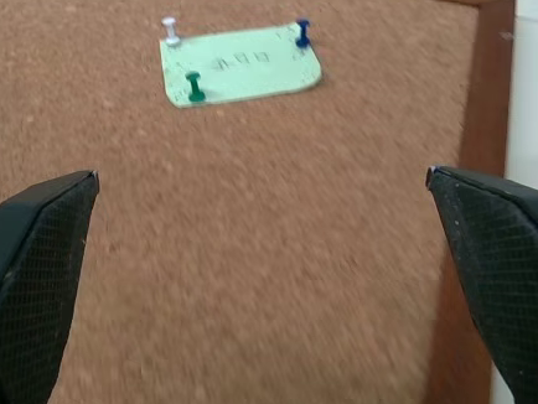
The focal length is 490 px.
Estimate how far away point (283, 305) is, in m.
0.161
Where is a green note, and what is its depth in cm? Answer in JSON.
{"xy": [242, 66], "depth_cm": 23.8}
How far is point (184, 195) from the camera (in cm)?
19.1
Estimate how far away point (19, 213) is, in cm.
7.6
